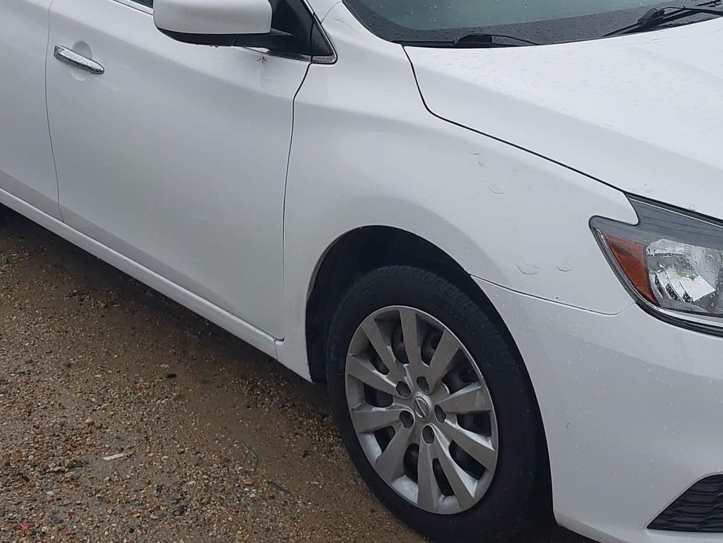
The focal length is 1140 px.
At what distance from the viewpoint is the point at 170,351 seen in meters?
3.88

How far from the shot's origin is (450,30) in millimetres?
2847

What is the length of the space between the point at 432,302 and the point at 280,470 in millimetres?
891

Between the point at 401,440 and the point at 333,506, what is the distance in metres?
0.35

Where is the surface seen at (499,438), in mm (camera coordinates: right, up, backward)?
(304, -365, -2512)

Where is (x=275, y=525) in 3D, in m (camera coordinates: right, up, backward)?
(-0.22, -0.64, -2.96)

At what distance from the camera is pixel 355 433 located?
9.65ft

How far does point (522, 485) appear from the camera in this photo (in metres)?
2.53

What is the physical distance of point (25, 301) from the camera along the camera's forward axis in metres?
4.26

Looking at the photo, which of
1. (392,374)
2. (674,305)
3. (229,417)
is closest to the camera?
(674,305)

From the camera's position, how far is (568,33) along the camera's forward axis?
291cm

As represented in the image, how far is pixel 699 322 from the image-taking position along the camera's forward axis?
2209 millimetres

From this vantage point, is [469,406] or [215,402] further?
[215,402]

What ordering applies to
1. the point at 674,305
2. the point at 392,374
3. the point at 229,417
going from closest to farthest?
the point at 674,305
the point at 392,374
the point at 229,417

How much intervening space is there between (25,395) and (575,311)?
1998mm

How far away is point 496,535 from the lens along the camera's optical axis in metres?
2.66

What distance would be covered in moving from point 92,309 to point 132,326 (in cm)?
23

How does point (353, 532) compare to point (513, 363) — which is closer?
point (513, 363)

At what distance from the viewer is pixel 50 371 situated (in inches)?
148

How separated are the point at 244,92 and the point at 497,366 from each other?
107cm

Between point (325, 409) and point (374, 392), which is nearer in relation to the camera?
point (374, 392)

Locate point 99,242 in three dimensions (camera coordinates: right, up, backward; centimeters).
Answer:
(-83, 10, -372)

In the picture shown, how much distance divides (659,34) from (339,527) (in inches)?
60.6
